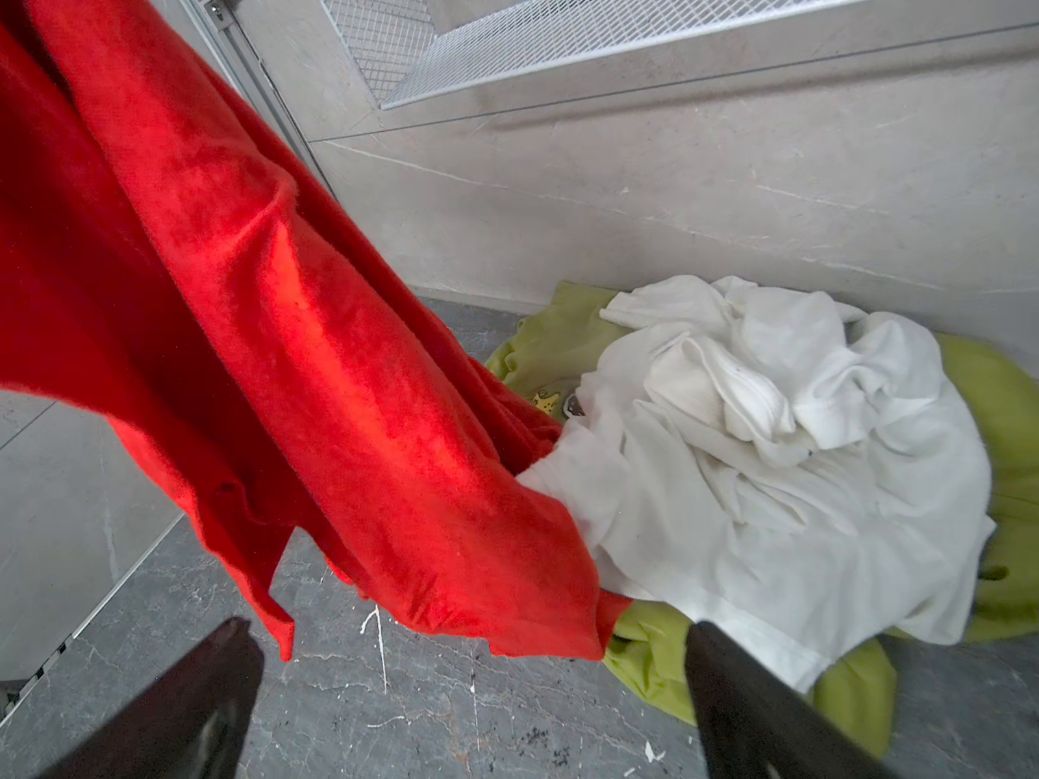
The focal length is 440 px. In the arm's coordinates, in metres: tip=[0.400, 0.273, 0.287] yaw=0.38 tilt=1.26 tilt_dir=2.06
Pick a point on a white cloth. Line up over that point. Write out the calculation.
White cloth: at (767, 474)
Where the gripper would land: (606, 773)
Gap right in the picture ≈ 0.127 m
Gap up in the picture ≈ 0.109 m
Picture right, in the arm's axes = (cos(yaw), sin(yaw)) = (cos(0.38), sin(0.38)) = (0.929, 0.371)
Picture up, in the arm's axes = (-sin(yaw), cos(yaw)) = (-0.371, 0.929)
Move = gap right × picture right + gap up × picture up = 0.127 × (0.929, 0.371) + 0.109 × (-0.371, 0.929) = (0.078, 0.148) m
Target = tip + move = (0.400, 0.273) + (0.078, 0.148) = (0.478, 0.421) m
Length of the move = √(0.078² + 0.148²) = 0.167 m
Lined up before moving (within 0.02 m)? 0.167 ≥ 0.02, so no
